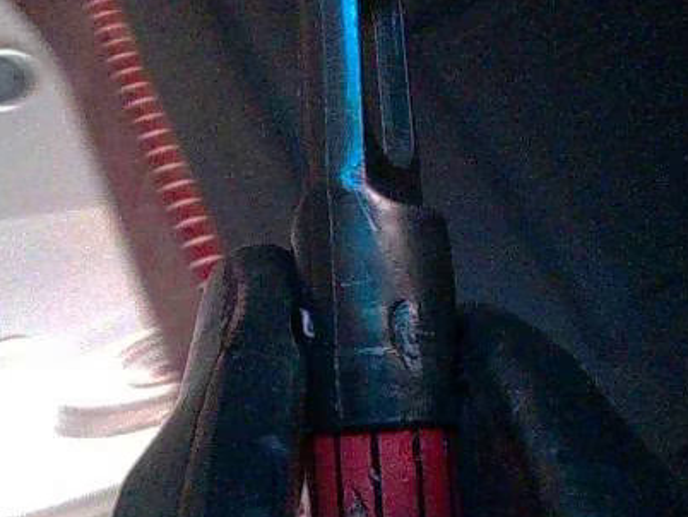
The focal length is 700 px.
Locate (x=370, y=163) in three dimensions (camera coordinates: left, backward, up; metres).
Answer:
(-0.004, -0.096, 0.013)

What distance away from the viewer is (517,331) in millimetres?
86

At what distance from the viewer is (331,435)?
8.2cm

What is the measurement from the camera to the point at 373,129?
0.098m

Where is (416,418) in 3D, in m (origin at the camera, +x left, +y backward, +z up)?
(-0.008, -0.082, -0.019)

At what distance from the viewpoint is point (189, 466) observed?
6.1 centimetres

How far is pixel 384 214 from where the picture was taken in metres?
0.093

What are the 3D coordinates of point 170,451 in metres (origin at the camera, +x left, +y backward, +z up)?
(0.016, -0.063, -0.018)

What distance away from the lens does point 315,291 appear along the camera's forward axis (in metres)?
0.088

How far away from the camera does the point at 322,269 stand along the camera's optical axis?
0.089m

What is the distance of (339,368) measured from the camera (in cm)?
8.3

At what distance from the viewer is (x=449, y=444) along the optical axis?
8.3cm
